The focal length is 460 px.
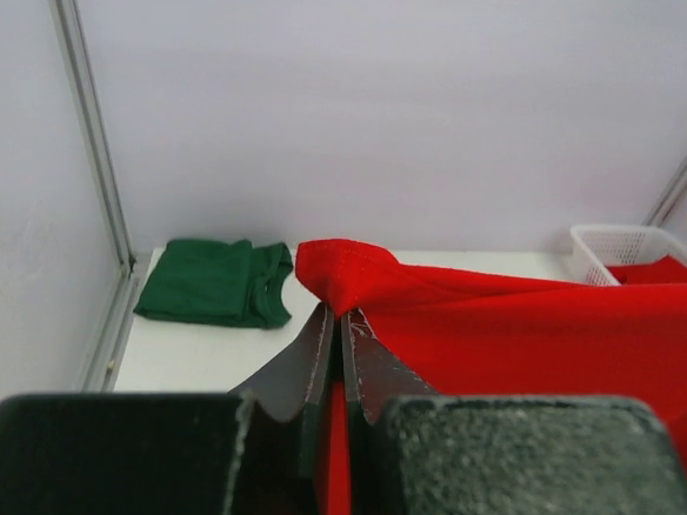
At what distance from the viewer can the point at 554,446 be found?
3.1 cm

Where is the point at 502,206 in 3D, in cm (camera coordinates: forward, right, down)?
(105.5, 36.5, -11.7)

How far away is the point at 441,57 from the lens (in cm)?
82.5

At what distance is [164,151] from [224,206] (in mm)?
165

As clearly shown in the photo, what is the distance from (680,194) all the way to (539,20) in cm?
59.8

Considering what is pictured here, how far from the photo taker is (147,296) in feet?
2.92

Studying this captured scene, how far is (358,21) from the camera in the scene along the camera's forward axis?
77.5 cm

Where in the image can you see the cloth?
(529, 330)

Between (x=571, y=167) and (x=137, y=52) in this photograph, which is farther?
(x=571, y=167)

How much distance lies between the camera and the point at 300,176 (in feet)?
3.13

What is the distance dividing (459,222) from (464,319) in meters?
0.93

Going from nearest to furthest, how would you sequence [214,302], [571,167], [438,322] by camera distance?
1. [438,322]
2. [214,302]
3. [571,167]

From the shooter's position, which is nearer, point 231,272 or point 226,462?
point 226,462

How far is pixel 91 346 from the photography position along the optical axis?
83.6 centimetres

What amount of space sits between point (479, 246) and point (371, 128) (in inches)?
16.55

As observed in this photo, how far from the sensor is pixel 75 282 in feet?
2.58

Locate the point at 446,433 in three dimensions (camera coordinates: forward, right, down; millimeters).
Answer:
(32, 7, 12)

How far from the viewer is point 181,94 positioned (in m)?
0.83
